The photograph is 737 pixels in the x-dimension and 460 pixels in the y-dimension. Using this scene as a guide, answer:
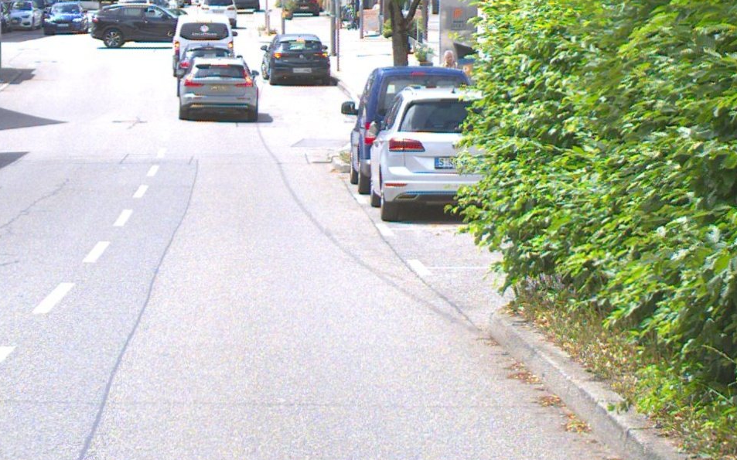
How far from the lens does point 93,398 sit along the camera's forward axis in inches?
520

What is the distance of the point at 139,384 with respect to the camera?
13981 millimetres

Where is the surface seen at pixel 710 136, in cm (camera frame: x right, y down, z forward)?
(130, -35, 1013)

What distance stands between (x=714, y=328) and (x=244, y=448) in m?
2.07

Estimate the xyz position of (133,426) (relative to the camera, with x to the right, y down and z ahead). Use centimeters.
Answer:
(-108, 90, 1215)

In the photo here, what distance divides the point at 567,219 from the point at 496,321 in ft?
9.84

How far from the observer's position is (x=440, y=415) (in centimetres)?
1285

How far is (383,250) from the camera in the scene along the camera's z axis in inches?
1039

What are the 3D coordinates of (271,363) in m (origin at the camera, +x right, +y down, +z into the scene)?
(-0.56, 0.76, 15.12)

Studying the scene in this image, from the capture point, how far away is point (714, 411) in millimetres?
11118

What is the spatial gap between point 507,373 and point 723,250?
17.4 feet

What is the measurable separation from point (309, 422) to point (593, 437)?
4.48ft

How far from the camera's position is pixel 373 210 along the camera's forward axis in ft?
109

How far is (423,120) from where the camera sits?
103 feet

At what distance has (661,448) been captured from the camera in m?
10.7

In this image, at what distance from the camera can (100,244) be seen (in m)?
26.4

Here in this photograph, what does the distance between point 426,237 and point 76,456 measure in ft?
57.0

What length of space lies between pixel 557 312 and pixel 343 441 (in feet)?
14.8
